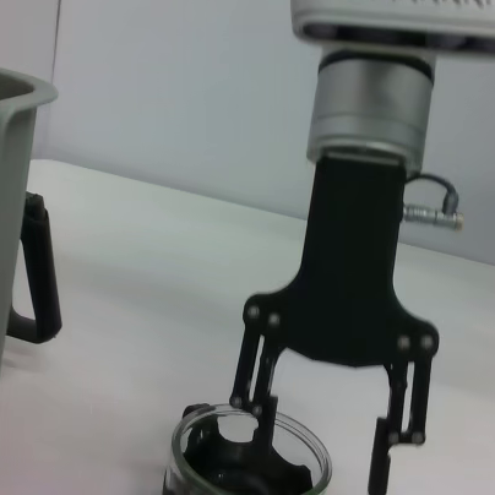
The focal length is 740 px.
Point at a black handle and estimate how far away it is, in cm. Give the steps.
Location: (39, 330)
Edges: (32, 342), (49, 226)
Apparent size = sqrt((49 - 32)^2 + (342 - 226)^2) = 117 px
Physical size: about 7.4 cm
Distance from the camera = focal length * physical size / apparent size = 740 * 7.4 / 117 = 46.8 cm
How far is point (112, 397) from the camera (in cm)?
45.5
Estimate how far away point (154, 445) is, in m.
0.417
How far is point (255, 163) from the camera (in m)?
0.878
